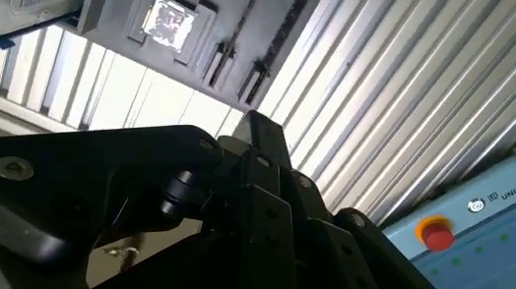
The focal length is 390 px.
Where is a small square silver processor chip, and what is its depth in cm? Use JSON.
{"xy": [168, 23], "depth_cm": 32.1}
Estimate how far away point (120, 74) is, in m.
0.362
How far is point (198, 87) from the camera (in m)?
0.359
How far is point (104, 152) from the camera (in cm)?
9.0
